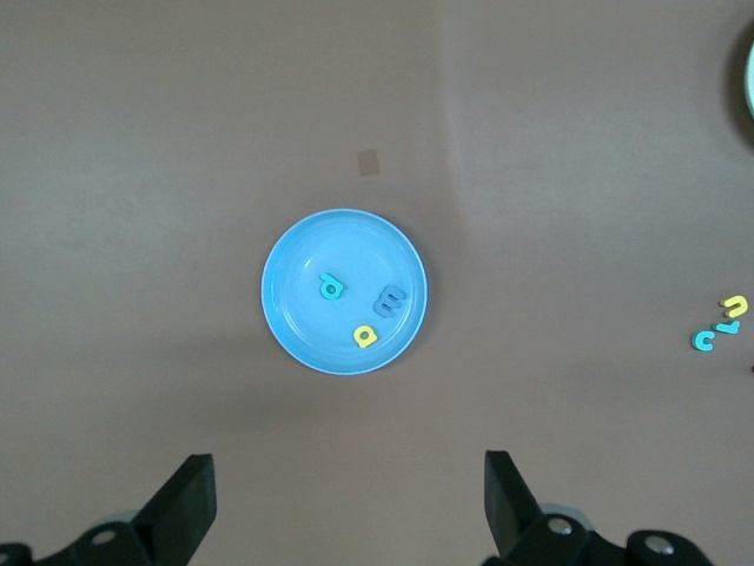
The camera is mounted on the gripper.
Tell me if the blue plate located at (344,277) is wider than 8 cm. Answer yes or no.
yes
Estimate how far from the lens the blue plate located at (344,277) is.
55.8 cm, roughly.
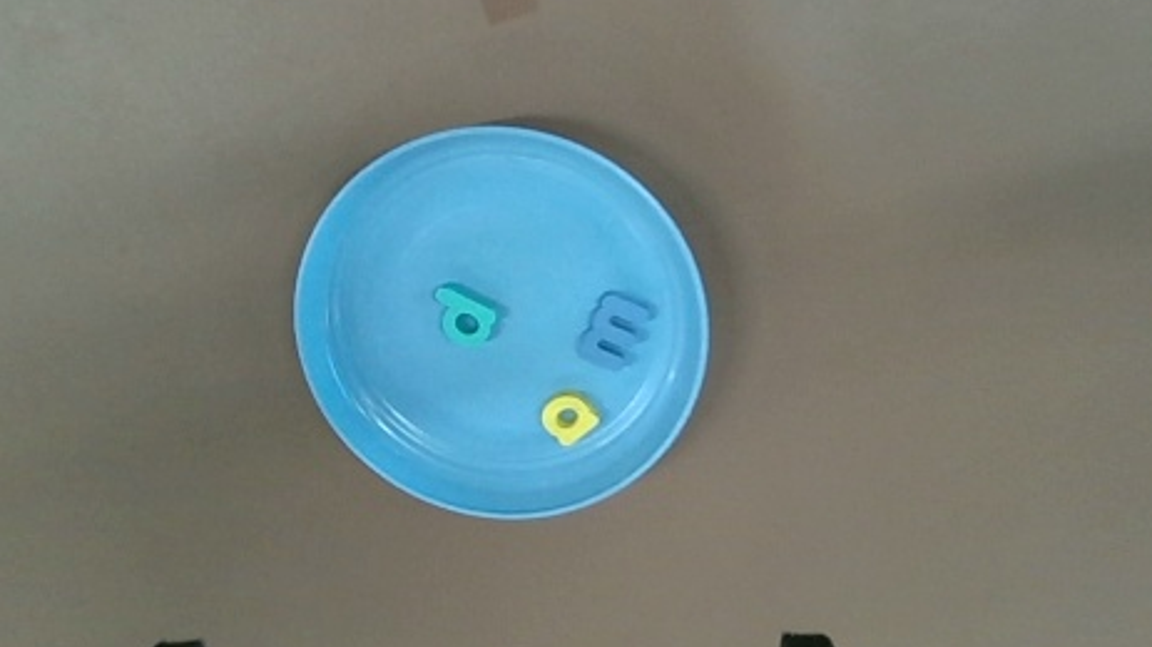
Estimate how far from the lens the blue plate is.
47.1 cm, roughly.
